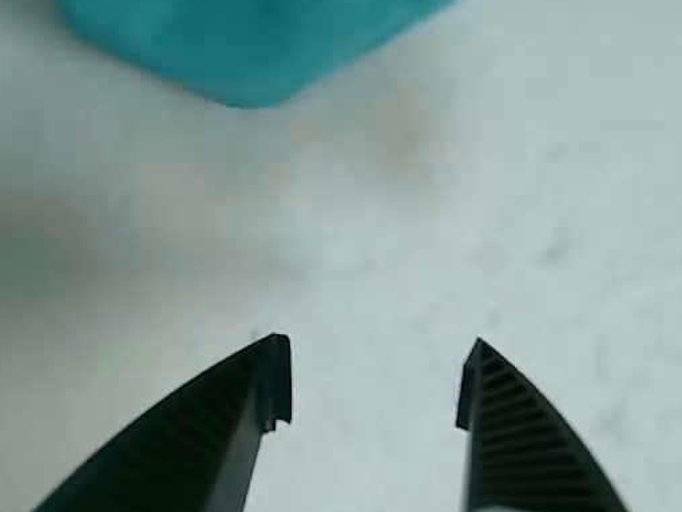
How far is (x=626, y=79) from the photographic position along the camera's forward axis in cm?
18.0

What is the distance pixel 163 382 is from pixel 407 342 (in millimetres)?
74

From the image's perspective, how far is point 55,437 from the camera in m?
0.176

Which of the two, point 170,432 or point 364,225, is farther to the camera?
point 364,225

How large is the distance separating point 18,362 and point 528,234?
0.154 metres

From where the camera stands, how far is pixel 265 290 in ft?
0.581

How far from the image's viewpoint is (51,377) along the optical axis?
173 mm

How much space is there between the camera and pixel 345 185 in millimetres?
176

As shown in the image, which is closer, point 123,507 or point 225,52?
point 123,507

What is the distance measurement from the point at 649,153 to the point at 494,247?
0.052 metres

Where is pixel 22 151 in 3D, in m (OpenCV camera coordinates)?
(-0.087, -0.029, 0.162)

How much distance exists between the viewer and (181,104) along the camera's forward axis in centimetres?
16.7

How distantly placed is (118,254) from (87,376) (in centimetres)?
3.8

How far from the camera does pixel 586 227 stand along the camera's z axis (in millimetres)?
186

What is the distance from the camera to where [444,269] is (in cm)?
18.3

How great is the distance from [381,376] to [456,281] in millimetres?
37

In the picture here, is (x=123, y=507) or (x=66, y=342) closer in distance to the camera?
(x=123, y=507)

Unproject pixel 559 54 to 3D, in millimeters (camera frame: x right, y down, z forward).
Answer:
(62, -57, 178)

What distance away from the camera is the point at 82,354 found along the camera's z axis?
17.3 cm

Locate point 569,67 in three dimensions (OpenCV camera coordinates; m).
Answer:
(0.065, -0.054, 0.178)

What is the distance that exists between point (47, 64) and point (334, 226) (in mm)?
90
